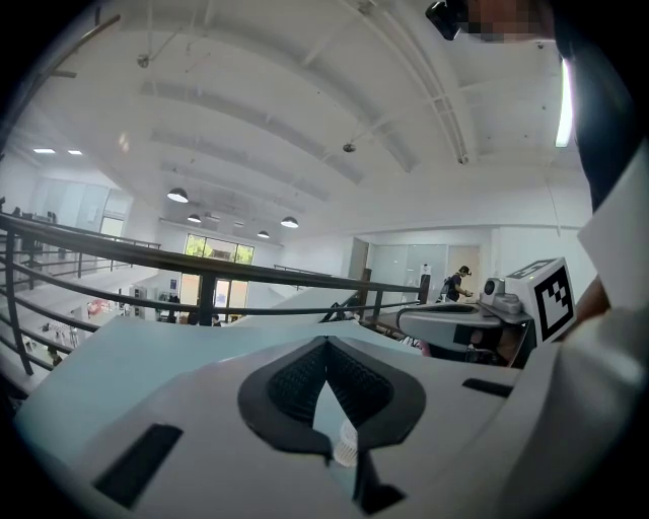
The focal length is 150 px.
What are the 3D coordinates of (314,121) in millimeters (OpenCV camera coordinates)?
(-183, -2636, 2303)

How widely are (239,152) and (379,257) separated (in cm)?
523.5

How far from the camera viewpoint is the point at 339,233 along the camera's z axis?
4327 mm

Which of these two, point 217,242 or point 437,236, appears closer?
point 437,236

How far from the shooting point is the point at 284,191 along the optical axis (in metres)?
4.656

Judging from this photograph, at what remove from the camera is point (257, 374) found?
0.057 meters

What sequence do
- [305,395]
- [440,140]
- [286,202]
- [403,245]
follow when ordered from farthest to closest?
[286,202]
[403,245]
[440,140]
[305,395]

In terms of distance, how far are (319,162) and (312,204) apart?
191.8 centimetres

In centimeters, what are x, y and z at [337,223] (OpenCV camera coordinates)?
(37.2, -108.9, 444.4)

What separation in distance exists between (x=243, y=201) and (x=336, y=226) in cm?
359.6

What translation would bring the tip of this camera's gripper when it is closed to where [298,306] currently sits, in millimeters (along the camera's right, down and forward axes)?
(-434, 711, 2325)

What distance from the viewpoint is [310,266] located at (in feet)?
17.715

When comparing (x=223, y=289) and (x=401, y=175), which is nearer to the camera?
(x=401, y=175)

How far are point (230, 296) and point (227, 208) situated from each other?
3.866 m

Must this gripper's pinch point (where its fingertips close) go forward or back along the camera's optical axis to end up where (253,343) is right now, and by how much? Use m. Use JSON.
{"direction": "forward", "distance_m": 0.390}

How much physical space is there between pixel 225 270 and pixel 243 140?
3.832 m

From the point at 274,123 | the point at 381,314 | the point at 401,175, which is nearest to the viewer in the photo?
the point at 381,314

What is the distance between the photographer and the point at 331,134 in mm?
2572

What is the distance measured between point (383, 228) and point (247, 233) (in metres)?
5.395

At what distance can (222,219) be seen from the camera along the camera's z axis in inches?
206.24

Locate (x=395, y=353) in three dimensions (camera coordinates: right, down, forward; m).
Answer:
(0.040, 0.052, 0.074)

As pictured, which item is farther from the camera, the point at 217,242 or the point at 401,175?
the point at 217,242

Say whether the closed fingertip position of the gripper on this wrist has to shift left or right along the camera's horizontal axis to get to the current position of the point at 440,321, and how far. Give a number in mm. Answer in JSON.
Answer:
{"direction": "right", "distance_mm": 98}

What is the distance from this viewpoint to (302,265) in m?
5.701

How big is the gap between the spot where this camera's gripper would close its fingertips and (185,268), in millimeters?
729

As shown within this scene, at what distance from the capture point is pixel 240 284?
6.617 metres

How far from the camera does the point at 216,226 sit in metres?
5.275
